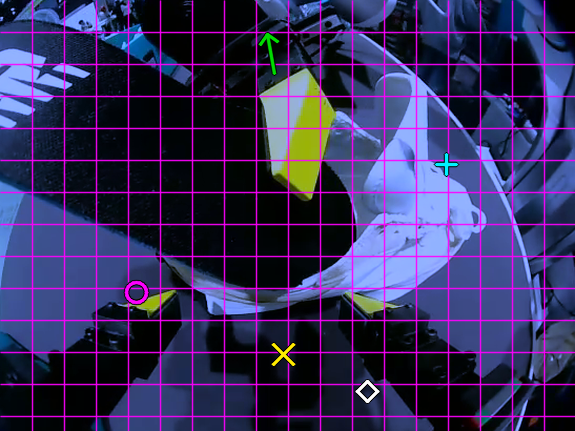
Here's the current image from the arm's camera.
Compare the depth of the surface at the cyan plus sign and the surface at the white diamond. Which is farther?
surface at the cyan plus sign
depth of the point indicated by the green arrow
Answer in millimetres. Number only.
87
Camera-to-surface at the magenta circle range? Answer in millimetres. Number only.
174
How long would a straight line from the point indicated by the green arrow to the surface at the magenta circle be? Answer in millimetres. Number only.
238
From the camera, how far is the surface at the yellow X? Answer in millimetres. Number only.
160
